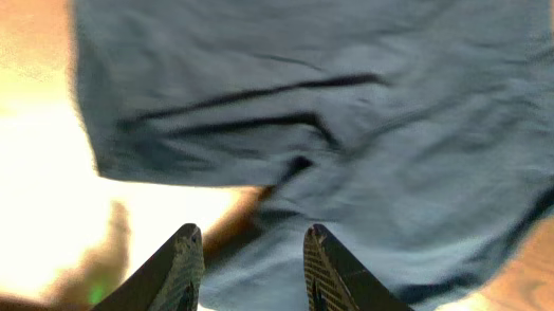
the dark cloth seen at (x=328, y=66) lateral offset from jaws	7.5 cm to the right
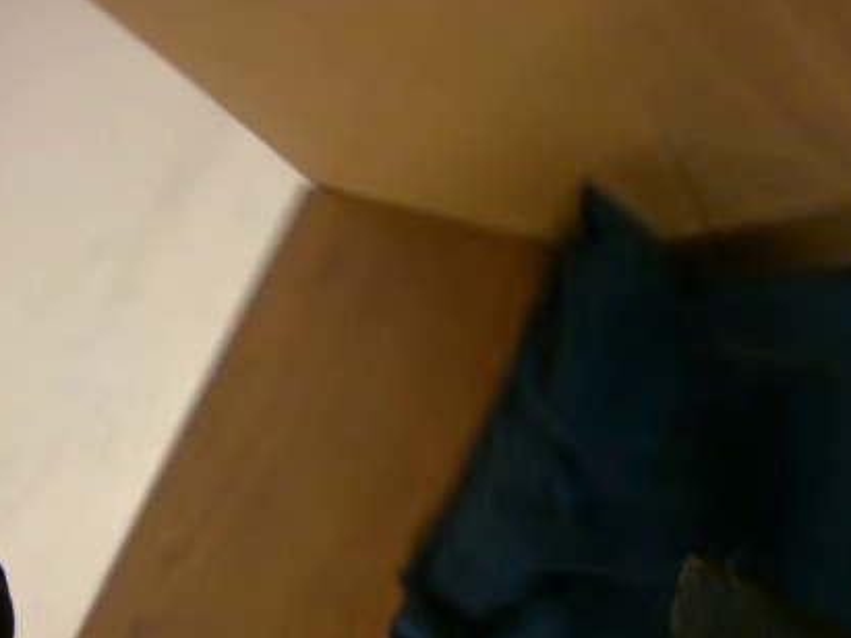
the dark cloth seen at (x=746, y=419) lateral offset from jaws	21.3 cm to the right
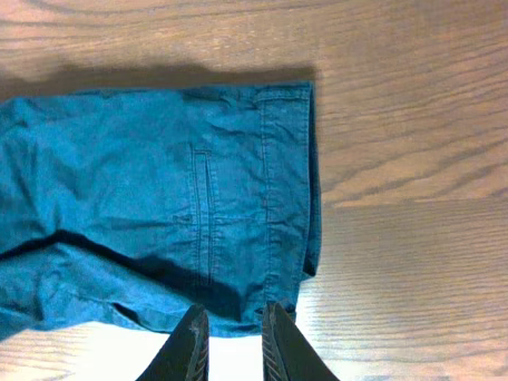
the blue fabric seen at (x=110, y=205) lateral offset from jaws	12.4 cm to the left
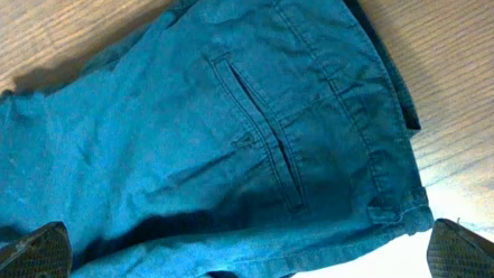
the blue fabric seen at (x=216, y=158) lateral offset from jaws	2.9 cm to the left
